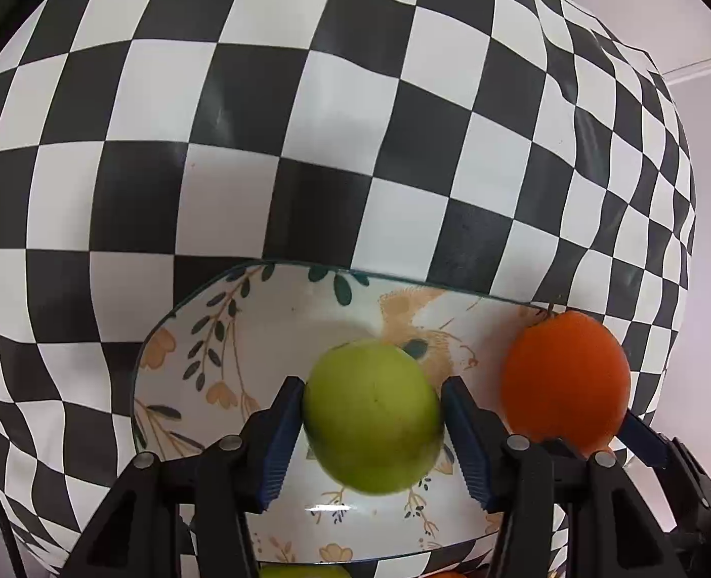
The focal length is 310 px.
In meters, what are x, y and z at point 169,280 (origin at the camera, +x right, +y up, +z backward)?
(-0.076, 0.004, -0.110)

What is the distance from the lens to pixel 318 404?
3.82 inches

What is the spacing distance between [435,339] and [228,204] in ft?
0.365

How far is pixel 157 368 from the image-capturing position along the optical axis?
0.110 m

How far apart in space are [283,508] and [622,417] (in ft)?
0.601

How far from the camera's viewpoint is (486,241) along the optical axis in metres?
0.143

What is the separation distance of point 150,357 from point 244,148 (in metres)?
0.091

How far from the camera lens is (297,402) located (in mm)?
100

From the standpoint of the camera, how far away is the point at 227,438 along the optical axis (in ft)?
0.246

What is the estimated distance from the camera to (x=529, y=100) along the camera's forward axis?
0.390 feet

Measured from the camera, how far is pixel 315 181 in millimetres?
116

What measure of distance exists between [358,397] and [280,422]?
1.01 inches

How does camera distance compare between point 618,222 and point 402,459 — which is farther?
point 618,222

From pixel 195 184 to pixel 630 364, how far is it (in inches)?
12.45

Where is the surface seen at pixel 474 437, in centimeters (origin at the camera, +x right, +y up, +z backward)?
(3.3, -4.2, -7.6)

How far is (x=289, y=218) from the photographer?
119mm

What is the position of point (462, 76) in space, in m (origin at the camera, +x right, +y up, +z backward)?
(0.046, 0.096, -0.109)

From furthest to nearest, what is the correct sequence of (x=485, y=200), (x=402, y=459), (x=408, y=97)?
(x=485, y=200) > (x=408, y=97) > (x=402, y=459)

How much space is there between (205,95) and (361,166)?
69mm

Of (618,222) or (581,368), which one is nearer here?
(581,368)

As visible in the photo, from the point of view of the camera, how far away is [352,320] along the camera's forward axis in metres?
0.136

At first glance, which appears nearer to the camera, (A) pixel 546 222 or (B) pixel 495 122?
(B) pixel 495 122

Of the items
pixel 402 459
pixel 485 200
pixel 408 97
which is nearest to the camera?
pixel 402 459
